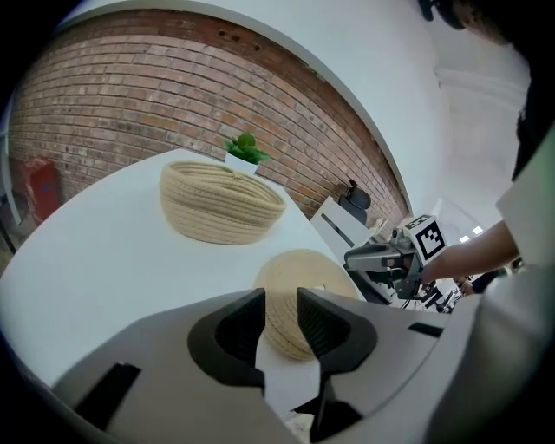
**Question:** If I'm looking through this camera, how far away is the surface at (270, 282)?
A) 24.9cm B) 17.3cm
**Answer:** B)

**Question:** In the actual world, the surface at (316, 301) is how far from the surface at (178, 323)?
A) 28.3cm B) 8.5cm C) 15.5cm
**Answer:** B)

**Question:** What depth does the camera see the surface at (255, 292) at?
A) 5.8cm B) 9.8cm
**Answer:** B)

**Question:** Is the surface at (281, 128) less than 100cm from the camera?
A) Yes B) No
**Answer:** A)

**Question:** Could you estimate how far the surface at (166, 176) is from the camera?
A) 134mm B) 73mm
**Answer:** A)

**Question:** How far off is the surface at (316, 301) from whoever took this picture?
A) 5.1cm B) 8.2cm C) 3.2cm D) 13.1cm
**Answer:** B)

